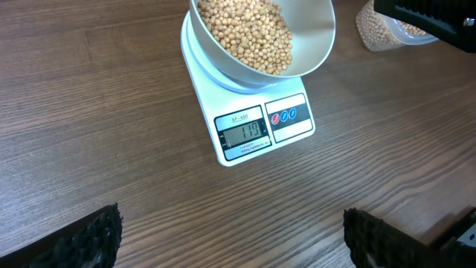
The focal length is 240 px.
Seen from the wrist camera, the white bowl seen at (308,14) sits off the gripper axis vertically, at 3 in up.
Taken left-right from the claw, the white scale seen at (260,121) is located 1 in right.
The forward distance from the fingertips along the gripper's axis to the white scale seen at (260,121) is 8 in.
The TCP must translate sideways to align with the white bowl seen at (308,14), by 3 in right.
The white bowl seen at (308,14) sits 12 in from the camera.
